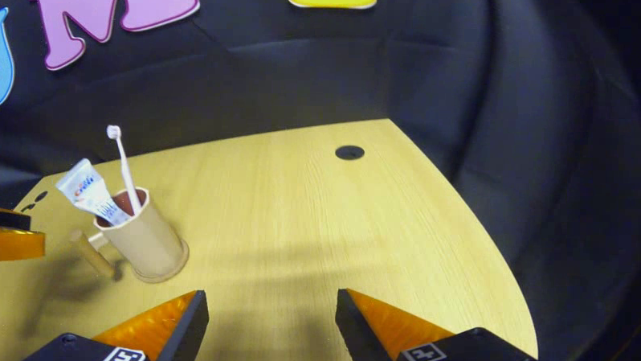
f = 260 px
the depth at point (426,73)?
18.6 inches
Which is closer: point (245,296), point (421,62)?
point (245,296)
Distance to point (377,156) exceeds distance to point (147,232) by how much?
8.8 inches
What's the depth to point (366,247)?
11.5 inches
